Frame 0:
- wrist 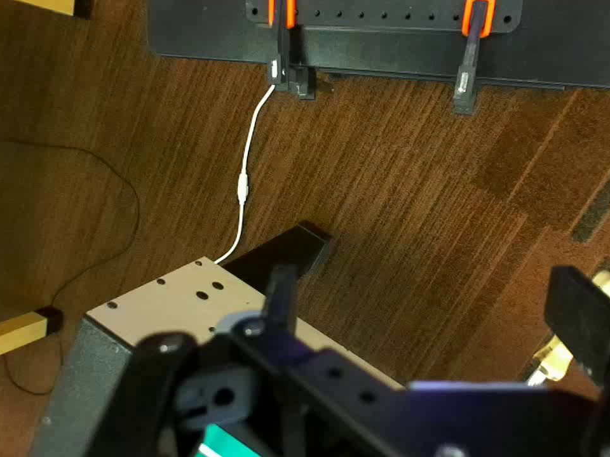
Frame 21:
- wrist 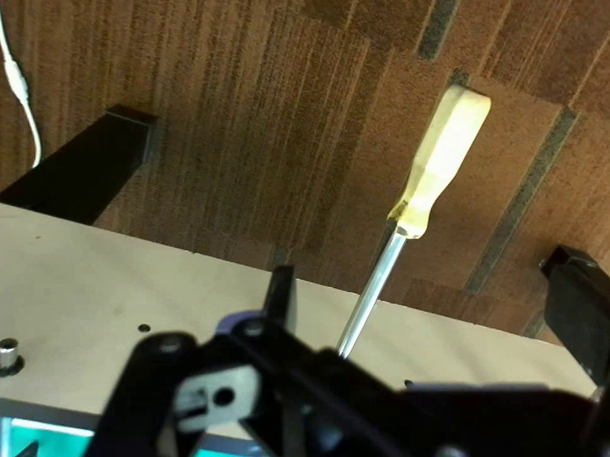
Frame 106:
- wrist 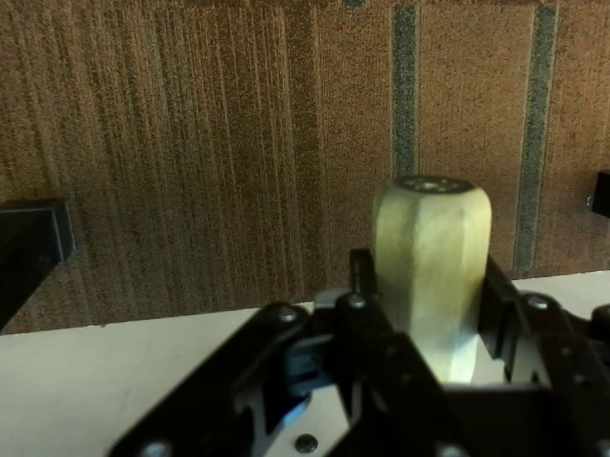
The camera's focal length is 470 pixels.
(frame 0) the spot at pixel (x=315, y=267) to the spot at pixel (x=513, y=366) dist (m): 0.63
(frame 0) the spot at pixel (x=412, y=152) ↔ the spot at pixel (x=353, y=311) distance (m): 0.50
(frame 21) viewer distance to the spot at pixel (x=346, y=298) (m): 0.72
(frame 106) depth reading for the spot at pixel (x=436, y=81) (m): 0.97
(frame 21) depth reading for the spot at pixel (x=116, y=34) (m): 1.07
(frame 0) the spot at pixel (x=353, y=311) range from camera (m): 1.39
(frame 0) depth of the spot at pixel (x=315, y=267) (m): 1.40
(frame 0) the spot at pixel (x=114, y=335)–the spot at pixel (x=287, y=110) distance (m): 0.91
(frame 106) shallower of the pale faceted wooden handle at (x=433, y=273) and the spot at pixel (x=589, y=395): spot at pixel (x=589, y=395)
